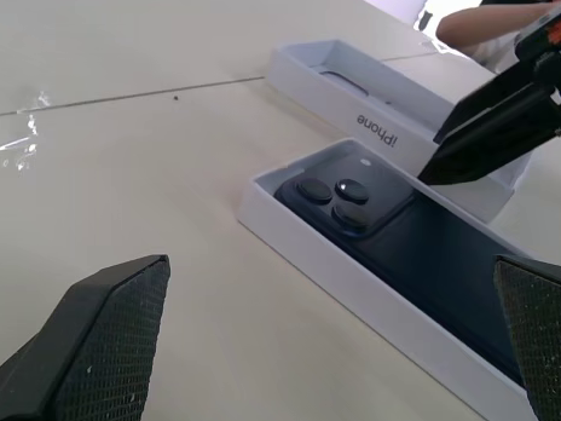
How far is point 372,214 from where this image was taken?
199mm

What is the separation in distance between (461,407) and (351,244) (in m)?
0.069

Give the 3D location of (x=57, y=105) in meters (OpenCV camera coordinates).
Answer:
(-0.104, -0.049, 0.227)

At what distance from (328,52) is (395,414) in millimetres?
293

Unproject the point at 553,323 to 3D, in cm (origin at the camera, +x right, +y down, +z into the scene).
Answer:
(4.6, 1.9, 7.8)

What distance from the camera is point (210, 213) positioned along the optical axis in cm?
20.2

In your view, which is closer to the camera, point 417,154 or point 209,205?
point 209,205

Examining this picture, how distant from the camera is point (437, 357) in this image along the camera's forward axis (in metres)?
0.163

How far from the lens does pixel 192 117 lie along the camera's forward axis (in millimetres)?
262

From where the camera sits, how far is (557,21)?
8.49 inches

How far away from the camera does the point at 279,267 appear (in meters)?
0.190

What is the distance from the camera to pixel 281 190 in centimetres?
19.3

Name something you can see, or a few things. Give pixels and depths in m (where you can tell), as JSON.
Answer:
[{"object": "lid", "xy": [353, 90]}, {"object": "white box", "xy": [325, 264], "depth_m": 0.180}]

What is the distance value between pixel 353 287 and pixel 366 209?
0.125 ft

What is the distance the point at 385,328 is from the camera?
0.566ft

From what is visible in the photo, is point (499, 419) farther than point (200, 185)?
No

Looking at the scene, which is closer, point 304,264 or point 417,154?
point 304,264

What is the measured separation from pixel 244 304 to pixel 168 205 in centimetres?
5.6
